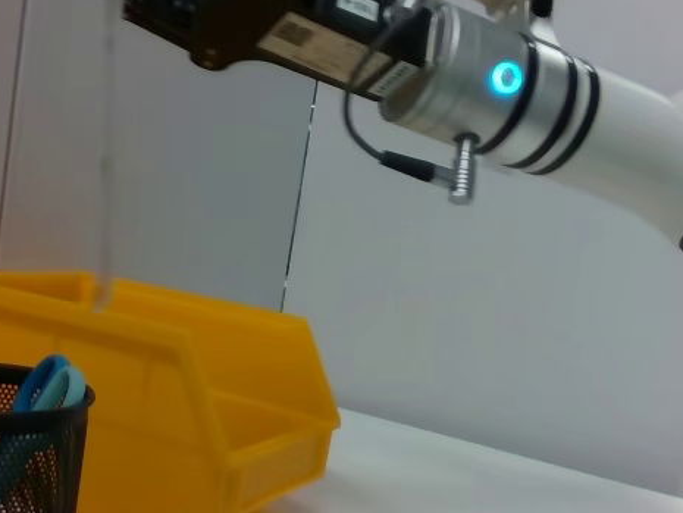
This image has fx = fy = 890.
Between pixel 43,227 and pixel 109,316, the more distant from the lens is pixel 43,227.
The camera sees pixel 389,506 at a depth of fifty-nine centimetres.
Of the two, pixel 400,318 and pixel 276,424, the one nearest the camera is pixel 276,424.
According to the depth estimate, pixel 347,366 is eighty-seven centimetres from the camera.
